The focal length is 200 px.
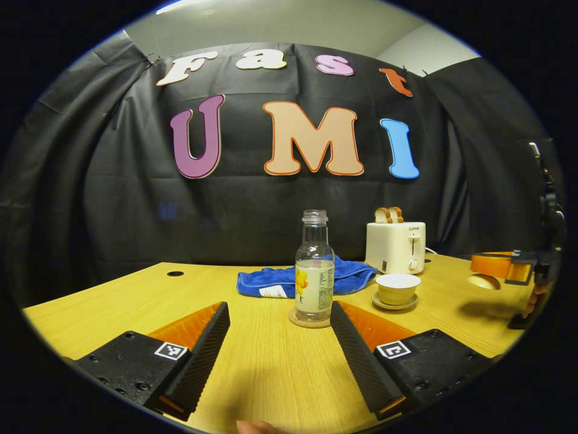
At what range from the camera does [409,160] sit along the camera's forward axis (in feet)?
2.079

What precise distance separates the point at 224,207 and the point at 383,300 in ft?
1.756

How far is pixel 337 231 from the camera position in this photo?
633mm

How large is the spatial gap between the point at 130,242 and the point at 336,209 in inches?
31.08

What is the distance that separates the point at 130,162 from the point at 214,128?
0.398 meters

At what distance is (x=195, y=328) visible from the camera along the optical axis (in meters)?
0.092

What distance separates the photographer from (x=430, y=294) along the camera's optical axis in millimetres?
292

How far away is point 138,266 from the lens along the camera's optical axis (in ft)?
1.831

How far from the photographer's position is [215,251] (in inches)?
24.31

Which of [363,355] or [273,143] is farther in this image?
[273,143]

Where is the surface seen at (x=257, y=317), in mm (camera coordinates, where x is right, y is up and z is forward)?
(-51, -192, 280)

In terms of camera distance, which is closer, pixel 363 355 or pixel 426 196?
pixel 363 355

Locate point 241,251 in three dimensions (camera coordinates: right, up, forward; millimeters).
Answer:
(-161, -133, 625)

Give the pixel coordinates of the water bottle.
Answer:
[314, 278]

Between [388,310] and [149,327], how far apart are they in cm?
40.0

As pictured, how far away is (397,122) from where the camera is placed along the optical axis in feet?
2.070

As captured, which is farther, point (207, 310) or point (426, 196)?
point (426, 196)

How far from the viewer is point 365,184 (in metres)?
0.641
